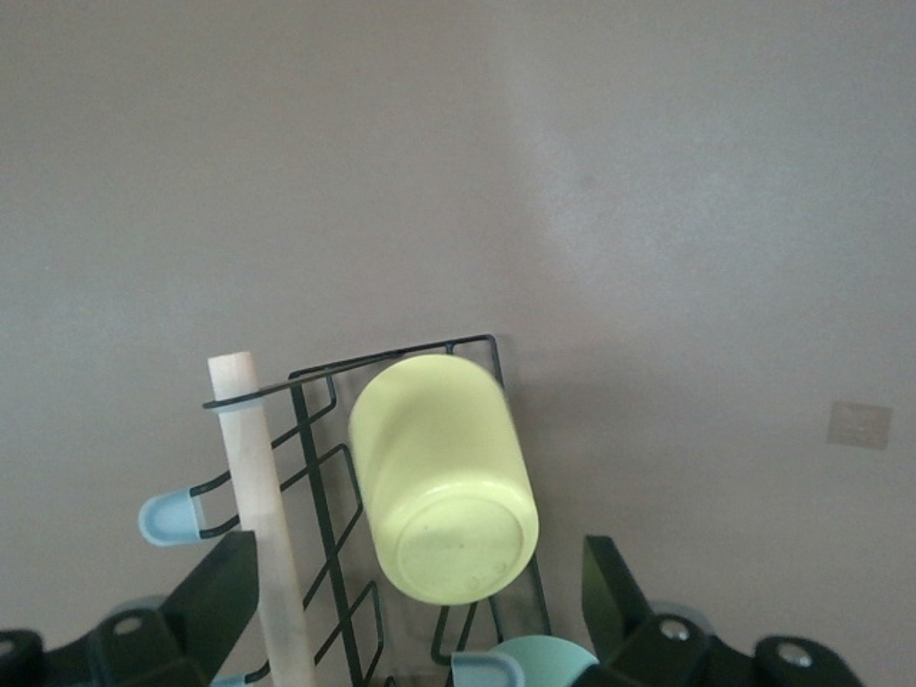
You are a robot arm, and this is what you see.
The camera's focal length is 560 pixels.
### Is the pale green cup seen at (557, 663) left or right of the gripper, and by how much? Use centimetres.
right: 5.3 cm

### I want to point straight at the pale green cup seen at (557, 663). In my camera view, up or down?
down

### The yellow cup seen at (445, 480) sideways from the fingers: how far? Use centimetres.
right: 0.6 cm

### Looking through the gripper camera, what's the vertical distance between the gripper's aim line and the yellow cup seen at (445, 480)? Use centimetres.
up: 1.5 cm

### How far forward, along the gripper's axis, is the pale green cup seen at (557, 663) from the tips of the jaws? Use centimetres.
6.6 cm

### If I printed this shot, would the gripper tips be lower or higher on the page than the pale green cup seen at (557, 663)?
higher

